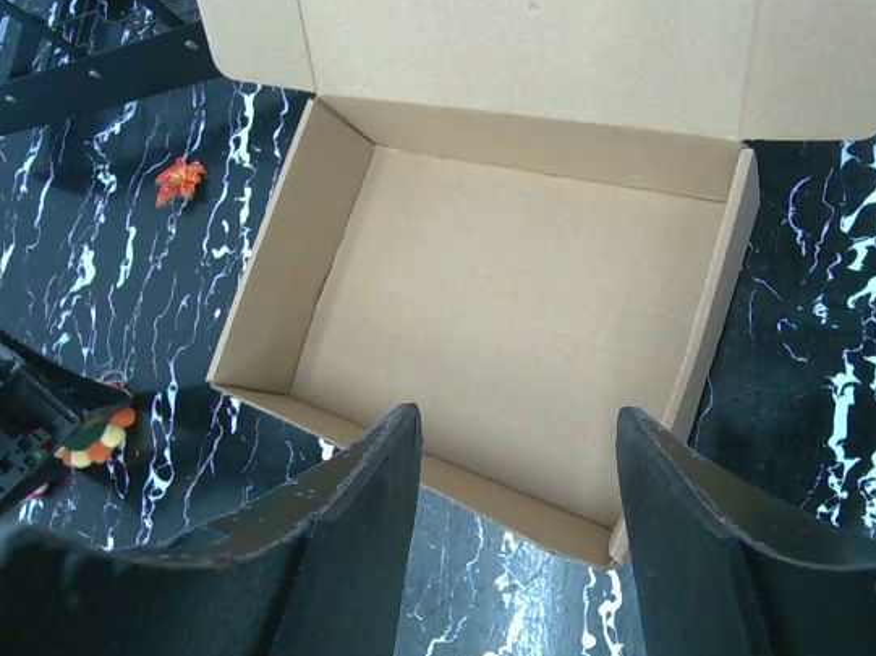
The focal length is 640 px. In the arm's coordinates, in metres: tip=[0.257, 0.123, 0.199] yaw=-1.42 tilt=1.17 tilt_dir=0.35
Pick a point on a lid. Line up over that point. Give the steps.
Lid: at (721, 39)
Where the gripper would land: (679, 461)
Error right in the picture ≈ 0.047 m
Error up in the picture ≈ 0.157 m
Picture right, in the arm's axes = (cos(yaw), sin(yaw)) = (cos(-1.42), sin(-1.42)) = (0.150, -0.989)
Picture up, in the arm's axes = (-sin(yaw), cos(yaw)) = (0.989, 0.150)
Move = error right × picture right + error up × picture up = 0.047 × (0.150, -0.989) + 0.157 × (0.989, 0.150) = (0.162, -0.023) m
Goal = tip + move = (0.257, 0.123) + (0.162, -0.023) = (0.419, 0.100) m
Distance to move = √(0.162² + (-0.023)²) = 0.164 m
Lined up to begin with (within 0.02 m)? 0.164 ≥ 0.02, so no
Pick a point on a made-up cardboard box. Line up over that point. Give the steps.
Made-up cardboard box: at (502, 242)
Where the gripper would land: (679, 461)
Error right in the picture ≈ -0.094 m
Error up in the picture ≈ 0.130 m
Picture right, in the arm's axes = (cos(yaw), sin(yaw)) = (cos(-1.42), sin(-1.42)) = (0.150, -0.989)
Picture up, in the arm's axes = (-sin(yaw), cos(yaw)) = (0.989, 0.150)
Move = error right × picture right + error up × picture up = -0.094 × (0.150, -0.989) + 0.130 × (0.989, 0.150) = (0.114, 0.112) m
Goal = tip + move = (0.257, 0.123) + (0.114, 0.112) = (0.371, 0.235) m
Distance to move = √(0.114² + 0.112²) = 0.160 m
Lined up to begin with (within 0.02 m)? 0.160 ≥ 0.02, so no
